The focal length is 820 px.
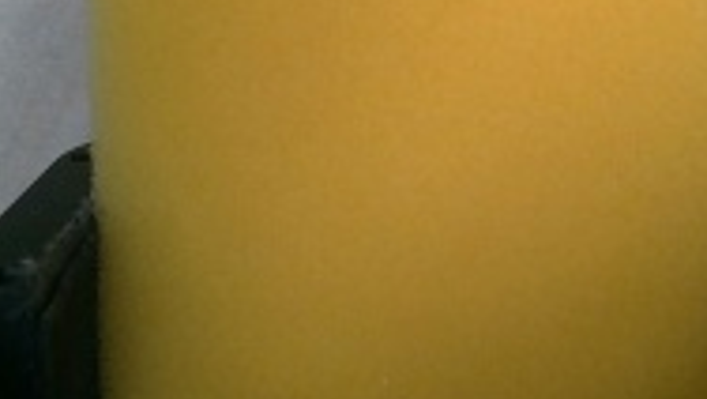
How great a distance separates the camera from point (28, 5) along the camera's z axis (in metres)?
0.126

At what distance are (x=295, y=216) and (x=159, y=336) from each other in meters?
0.018

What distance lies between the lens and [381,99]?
0.231 feet

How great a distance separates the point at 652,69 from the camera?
7.0cm

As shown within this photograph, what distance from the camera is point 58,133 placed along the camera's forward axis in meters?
0.127

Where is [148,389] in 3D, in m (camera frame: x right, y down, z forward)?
(-0.019, 0.018, 0.080)

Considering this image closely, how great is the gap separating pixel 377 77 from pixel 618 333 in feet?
0.103

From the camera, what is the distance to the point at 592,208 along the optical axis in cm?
7.2

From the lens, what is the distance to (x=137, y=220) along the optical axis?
7.8 cm

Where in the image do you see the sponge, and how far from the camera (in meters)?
(456, 144), 0.071 meters

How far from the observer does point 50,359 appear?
7.1 centimetres

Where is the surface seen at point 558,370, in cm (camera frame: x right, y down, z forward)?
(1.8, 1.5, 7.4)

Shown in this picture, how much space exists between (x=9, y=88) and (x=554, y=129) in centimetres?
9.1

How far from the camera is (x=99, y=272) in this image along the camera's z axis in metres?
0.082

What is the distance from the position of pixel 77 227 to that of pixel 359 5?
34 millimetres
